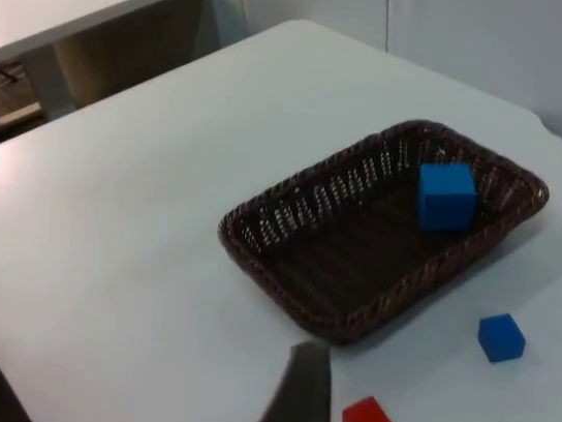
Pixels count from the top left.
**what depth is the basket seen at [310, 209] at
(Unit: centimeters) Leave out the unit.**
66.9

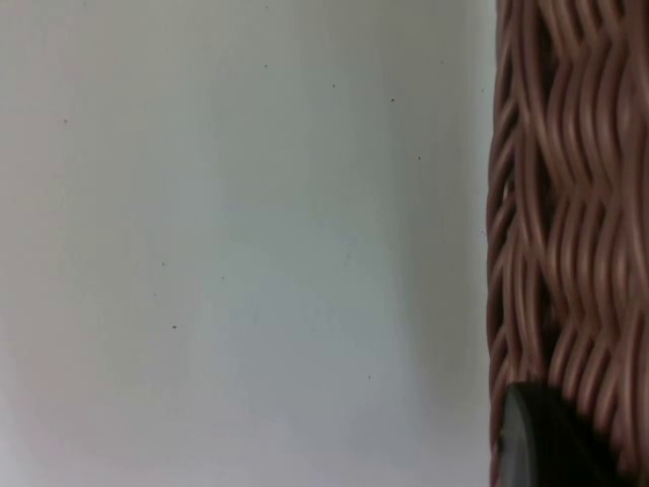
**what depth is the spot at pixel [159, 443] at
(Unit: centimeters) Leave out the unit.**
25.6

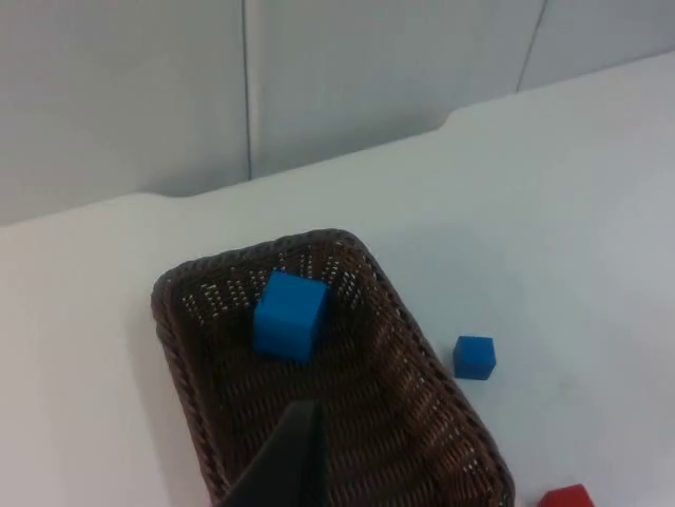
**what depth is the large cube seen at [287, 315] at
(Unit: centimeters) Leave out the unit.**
51.9

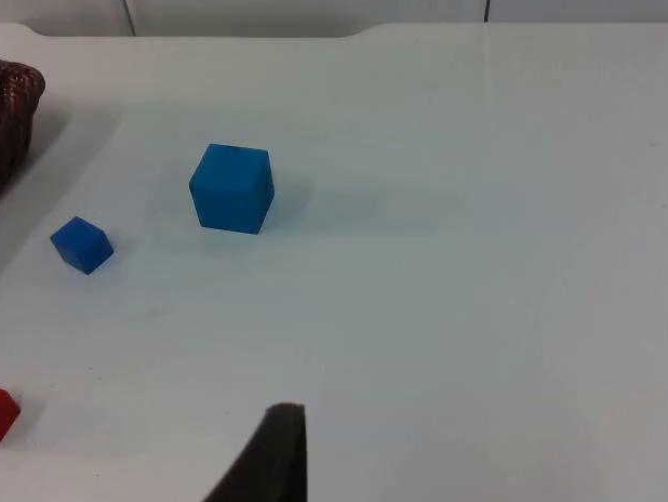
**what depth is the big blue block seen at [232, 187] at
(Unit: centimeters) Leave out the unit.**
50.0

